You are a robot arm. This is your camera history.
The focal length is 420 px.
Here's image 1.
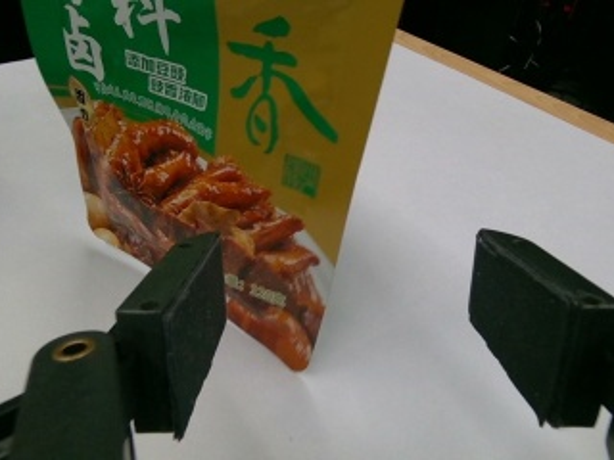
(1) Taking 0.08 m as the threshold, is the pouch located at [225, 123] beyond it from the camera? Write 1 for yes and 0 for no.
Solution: 1
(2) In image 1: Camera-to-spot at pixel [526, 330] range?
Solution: Roughly 0.078 m.
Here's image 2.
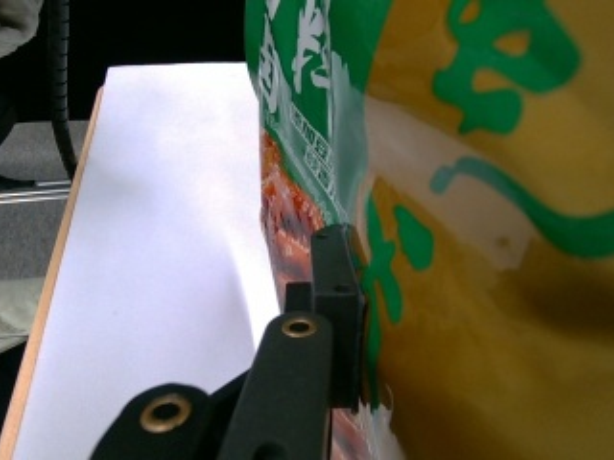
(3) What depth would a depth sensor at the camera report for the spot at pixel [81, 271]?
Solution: Roughly 0.255 m.
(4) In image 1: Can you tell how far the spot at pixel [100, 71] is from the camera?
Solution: Roughly 0.174 m.
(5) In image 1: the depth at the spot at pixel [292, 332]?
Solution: Roughly 0.191 m.
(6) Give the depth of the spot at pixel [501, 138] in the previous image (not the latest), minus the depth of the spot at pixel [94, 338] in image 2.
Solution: 0.121 m.
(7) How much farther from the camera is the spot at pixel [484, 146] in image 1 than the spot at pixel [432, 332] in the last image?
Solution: 0.273 m.
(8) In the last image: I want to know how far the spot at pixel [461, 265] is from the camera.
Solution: Roughly 0.060 m.
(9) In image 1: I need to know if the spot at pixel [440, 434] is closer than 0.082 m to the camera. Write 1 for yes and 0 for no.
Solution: 0
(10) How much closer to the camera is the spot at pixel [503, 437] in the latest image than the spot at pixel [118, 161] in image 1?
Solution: 0.138 m.
